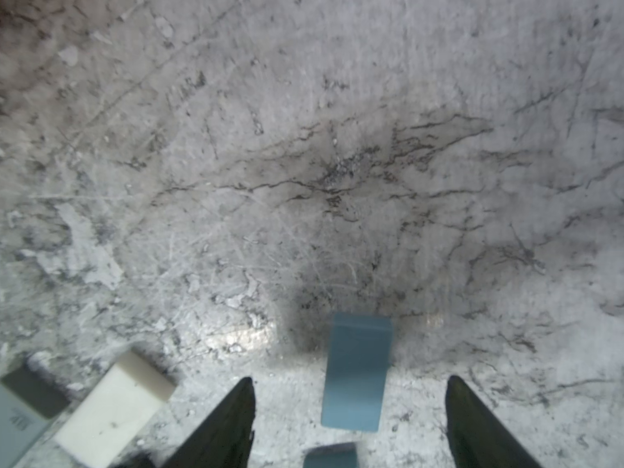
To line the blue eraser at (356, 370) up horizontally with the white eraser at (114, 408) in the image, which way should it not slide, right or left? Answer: Right
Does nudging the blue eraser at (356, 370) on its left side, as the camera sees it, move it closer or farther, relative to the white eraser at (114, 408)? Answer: Farther
